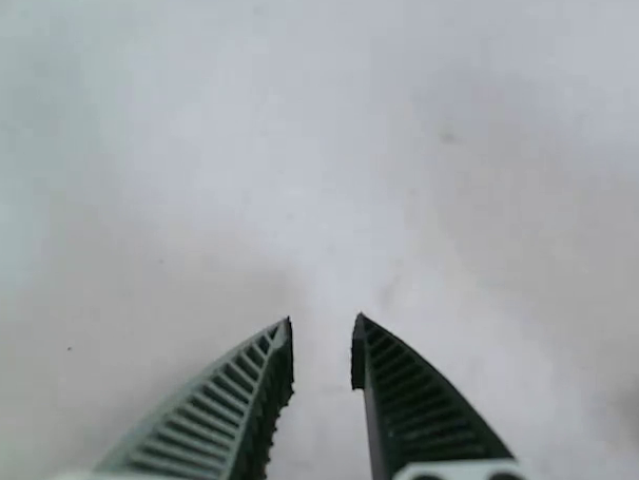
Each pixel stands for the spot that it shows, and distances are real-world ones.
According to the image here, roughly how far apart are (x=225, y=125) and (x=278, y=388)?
0.318 ft

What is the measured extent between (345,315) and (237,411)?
0.075 meters

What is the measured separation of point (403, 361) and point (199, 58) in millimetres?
126

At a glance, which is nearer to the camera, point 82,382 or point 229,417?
point 229,417

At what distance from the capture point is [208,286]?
16.0 cm

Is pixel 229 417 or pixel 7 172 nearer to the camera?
pixel 229 417

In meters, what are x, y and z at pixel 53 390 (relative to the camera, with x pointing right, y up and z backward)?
(-0.086, -0.049, -0.154)

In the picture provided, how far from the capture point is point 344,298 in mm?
162

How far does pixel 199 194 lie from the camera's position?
164 millimetres

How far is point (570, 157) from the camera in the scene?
17.3 centimetres

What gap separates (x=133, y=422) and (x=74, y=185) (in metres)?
0.081

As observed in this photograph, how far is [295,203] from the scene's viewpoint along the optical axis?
6.50 inches

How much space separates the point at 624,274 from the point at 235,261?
0.134 m

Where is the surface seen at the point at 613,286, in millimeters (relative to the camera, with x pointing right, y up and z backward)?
(101, -16, -169)

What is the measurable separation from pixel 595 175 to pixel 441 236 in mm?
60

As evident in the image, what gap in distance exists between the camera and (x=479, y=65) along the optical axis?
175 mm

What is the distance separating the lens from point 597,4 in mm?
181

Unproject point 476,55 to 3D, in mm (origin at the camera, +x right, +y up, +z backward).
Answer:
(57, 67, -175)

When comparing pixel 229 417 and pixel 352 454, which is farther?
pixel 352 454

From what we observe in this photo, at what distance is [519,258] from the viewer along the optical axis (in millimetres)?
167

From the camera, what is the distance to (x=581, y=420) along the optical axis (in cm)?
16.2
